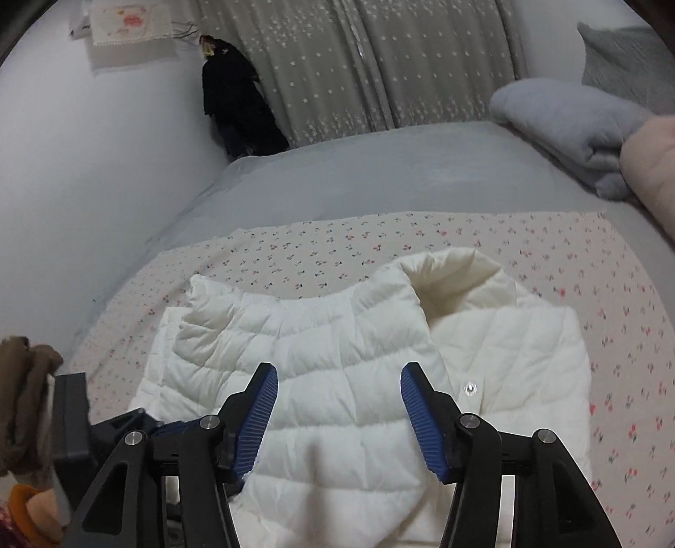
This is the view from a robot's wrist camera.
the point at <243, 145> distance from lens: 1.950 m.
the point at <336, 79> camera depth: 1.683 m.
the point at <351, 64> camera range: 1.595 m.
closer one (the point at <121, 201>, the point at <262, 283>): The point at <262, 283>.
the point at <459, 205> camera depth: 0.508 m.
